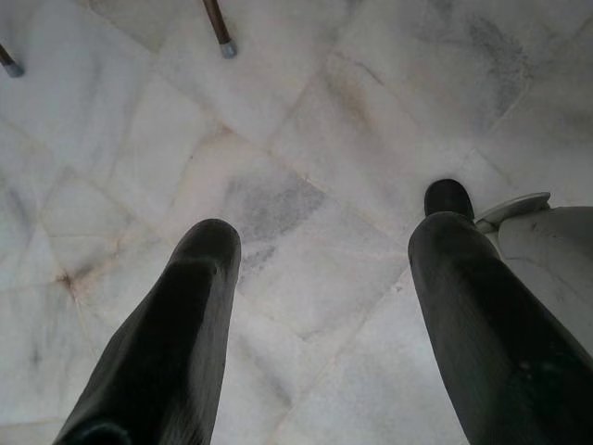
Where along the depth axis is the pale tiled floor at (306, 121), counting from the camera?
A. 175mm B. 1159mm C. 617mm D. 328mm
C
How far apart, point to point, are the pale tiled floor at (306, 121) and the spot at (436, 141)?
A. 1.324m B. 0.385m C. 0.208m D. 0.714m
C
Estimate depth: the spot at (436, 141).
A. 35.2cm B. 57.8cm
B
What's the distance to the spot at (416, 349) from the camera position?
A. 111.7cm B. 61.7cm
B
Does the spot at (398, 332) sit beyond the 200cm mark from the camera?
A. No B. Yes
A
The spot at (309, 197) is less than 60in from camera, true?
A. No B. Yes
B
